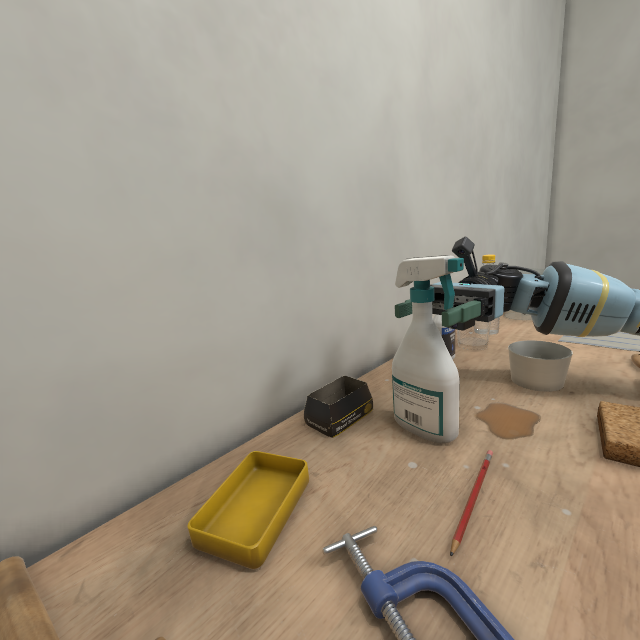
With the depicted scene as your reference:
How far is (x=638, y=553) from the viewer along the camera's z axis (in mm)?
296

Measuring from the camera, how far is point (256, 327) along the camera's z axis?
1.736 feet

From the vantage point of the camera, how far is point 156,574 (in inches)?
12.70

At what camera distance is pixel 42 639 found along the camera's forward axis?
24.8cm

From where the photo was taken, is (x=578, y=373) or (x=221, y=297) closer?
(x=221, y=297)

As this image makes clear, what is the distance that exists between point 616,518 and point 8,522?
0.639 m

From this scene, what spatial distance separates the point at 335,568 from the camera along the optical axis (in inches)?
12.22

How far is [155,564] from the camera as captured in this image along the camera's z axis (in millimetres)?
333

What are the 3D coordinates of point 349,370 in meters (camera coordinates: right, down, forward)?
(0.065, 0.112, 0.710)

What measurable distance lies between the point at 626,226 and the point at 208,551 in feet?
6.917

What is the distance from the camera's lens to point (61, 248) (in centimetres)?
34.6

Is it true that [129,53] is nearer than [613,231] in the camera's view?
Yes

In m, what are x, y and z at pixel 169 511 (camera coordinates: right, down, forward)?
(-0.188, 0.239, 0.399)

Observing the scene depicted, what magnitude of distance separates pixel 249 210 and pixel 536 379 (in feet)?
1.890

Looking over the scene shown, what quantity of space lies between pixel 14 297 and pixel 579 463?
0.677m

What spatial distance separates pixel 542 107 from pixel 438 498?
1.800 metres

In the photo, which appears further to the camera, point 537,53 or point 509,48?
point 537,53

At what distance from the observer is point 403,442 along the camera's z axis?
482 millimetres

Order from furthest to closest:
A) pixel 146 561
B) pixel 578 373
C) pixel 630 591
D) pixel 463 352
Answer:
pixel 463 352 > pixel 578 373 > pixel 146 561 > pixel 630 591

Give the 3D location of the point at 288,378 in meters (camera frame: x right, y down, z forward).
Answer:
(-0.058, 0.108, 0.590)

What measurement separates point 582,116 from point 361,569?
214.2cm

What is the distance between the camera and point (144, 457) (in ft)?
1.412

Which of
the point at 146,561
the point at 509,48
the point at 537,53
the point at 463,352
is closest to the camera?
the point at 146,561
